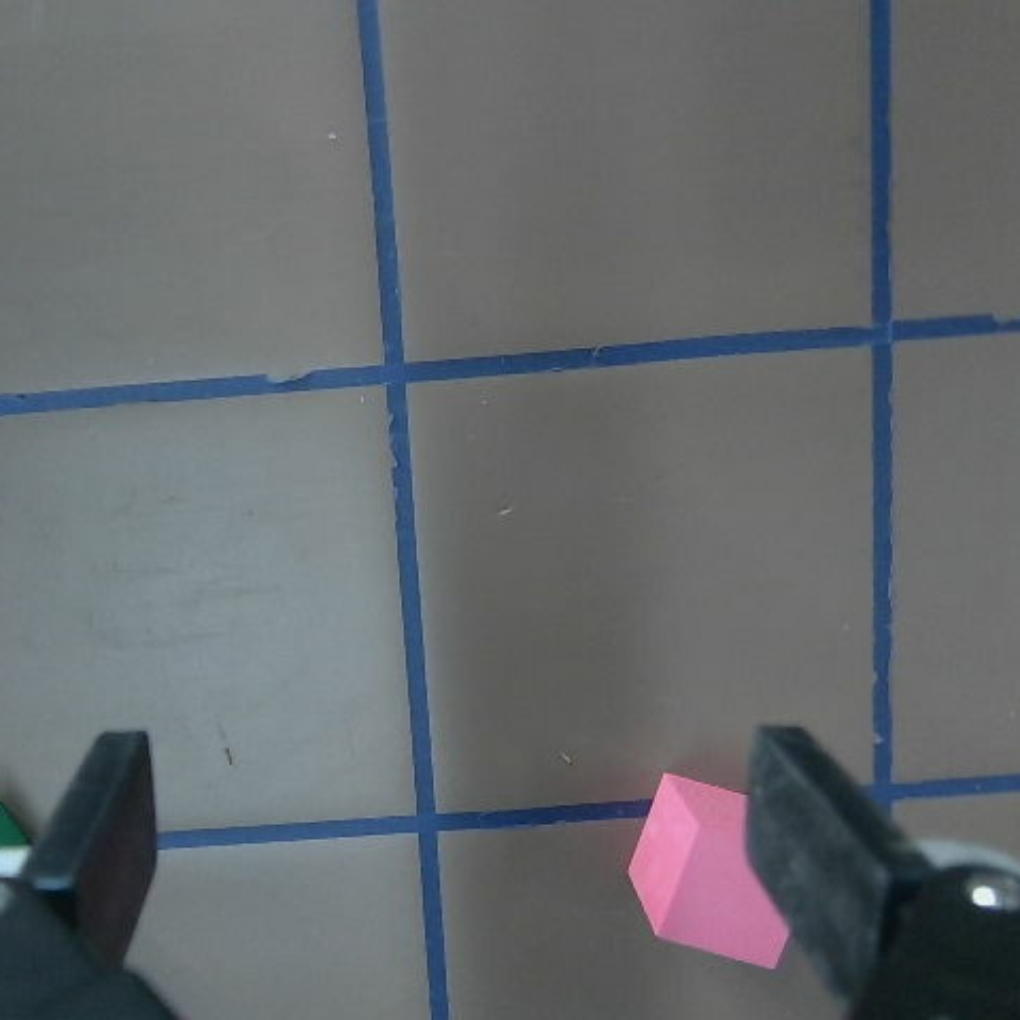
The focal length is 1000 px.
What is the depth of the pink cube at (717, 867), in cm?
50.0
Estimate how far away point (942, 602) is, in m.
0.50
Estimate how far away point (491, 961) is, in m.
0.54
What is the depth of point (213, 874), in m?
0.54
